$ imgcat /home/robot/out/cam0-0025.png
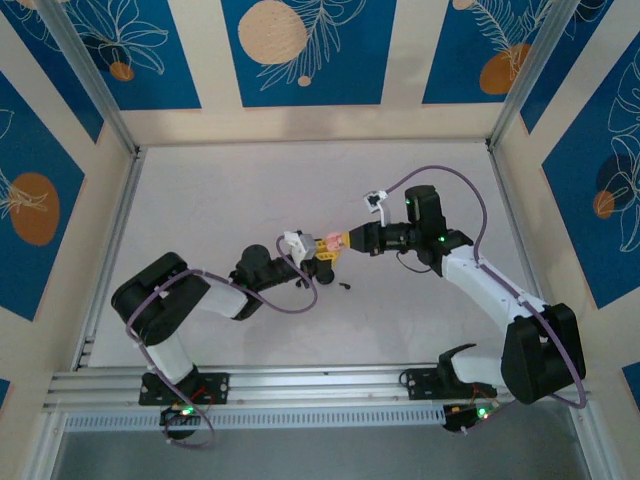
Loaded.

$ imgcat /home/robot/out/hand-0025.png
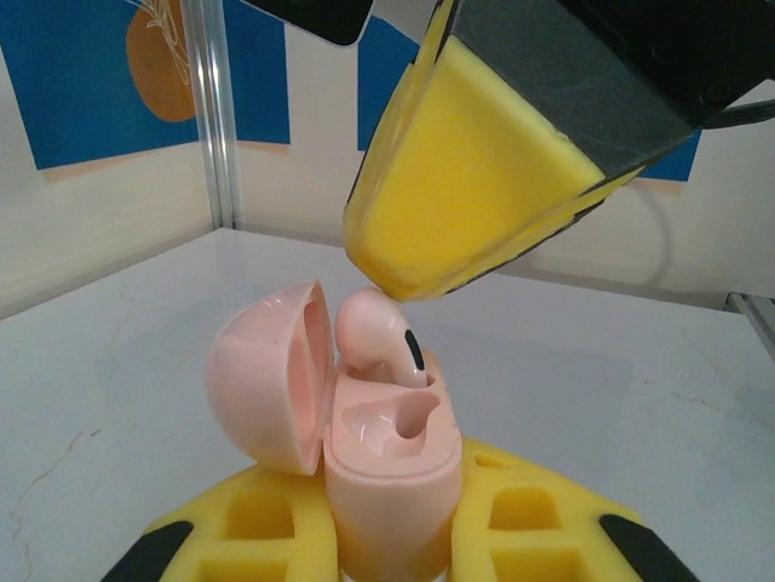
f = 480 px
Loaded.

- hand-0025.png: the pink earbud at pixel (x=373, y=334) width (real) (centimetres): 1.2
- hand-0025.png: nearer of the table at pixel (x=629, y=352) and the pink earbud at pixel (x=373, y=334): pink earbud
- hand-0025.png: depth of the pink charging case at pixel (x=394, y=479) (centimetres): 6.1
